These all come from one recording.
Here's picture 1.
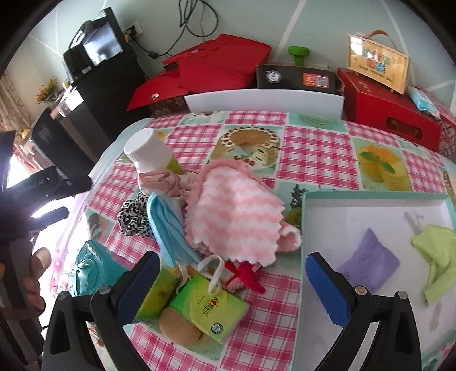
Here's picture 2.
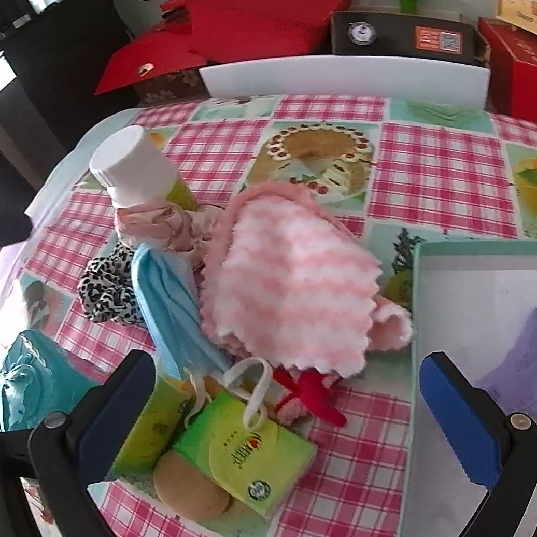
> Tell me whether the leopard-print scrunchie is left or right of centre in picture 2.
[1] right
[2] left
[2]
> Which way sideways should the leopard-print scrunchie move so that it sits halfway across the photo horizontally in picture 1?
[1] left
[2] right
[2]
